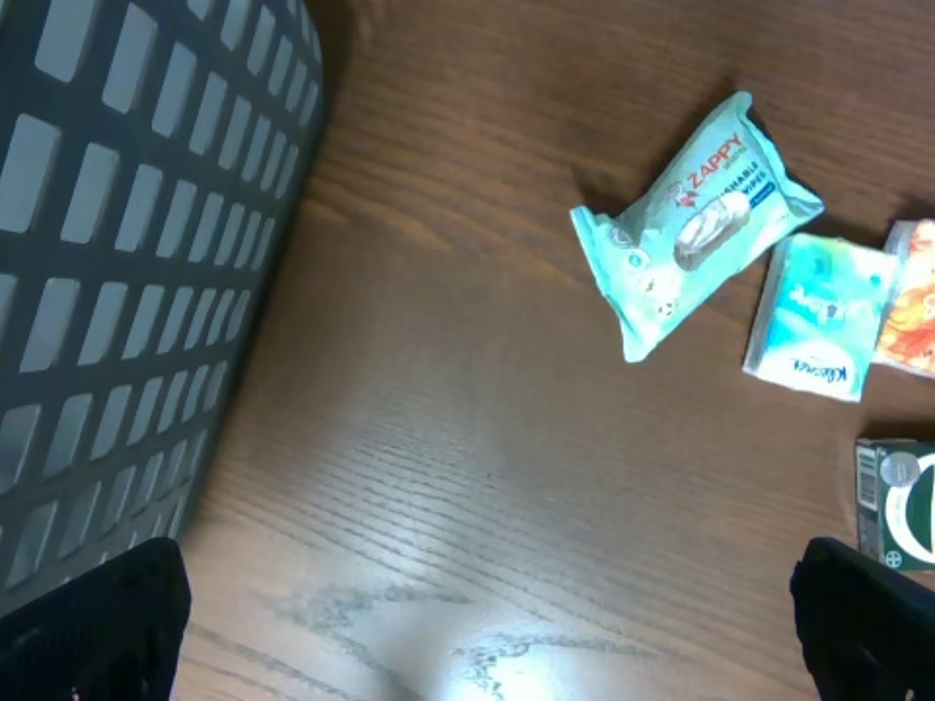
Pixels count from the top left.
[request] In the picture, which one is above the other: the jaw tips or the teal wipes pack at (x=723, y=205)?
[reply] the teal wipes pack at (x=723, y=205)
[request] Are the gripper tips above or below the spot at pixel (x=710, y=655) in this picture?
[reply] above
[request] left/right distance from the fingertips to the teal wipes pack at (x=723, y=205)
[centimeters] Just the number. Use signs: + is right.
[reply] 11.3
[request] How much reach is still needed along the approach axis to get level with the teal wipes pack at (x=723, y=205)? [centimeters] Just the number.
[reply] 22.5
